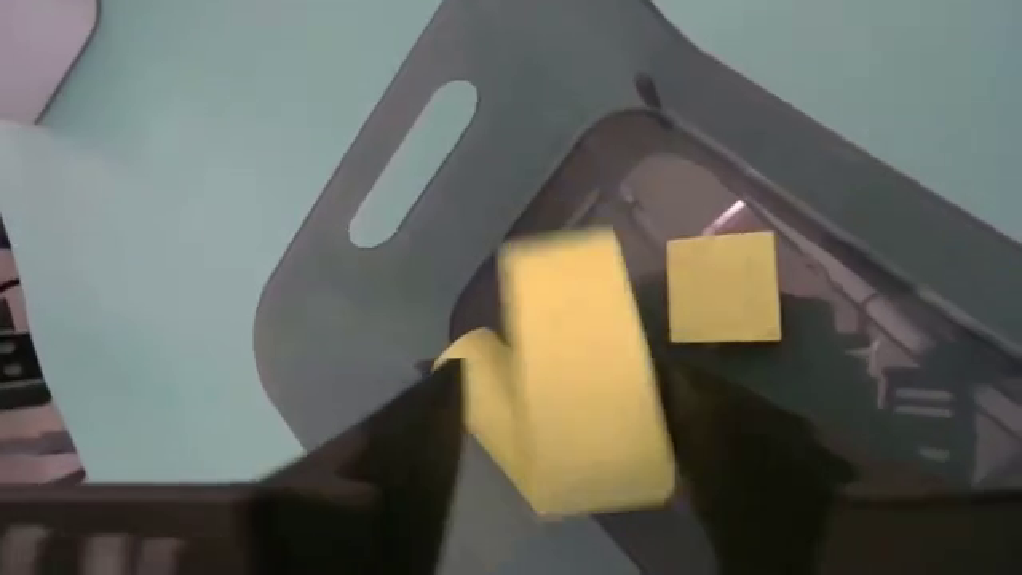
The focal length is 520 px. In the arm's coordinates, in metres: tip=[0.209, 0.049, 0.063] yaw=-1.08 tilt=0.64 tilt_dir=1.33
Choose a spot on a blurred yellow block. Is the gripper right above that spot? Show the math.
Blurred yellow block: at (583, 376)
Spot straight below the gripper: (563, 377)
Error right in the image ≈ 0.006 m
Error up in the image ≈ 0.000 m
Image right, in the arm's axes = (cos(yaw), sin(yaw)) = (cos(-1.08), sin(-1.08)) = (0.471, -0.882)
Image up, in the arm's axes = (-sin(yaw), cos(yaw)) = (0.882, 0.471)
Move = error right × image right + error up × image up = 0.006 × (0.471, -0.882) + 0.000 × (0.882, 0.471) = (0.003, -0.005) m
Goal = tip + move = (0.209, 0.049) + (0.003, -0.005) = (0.212, 0.044) m
Distance to move = √(0.003² + (-0.005)²) = 0.006 m
Lined up (within 0.02 m)? 0.006 < 0.02, so yes
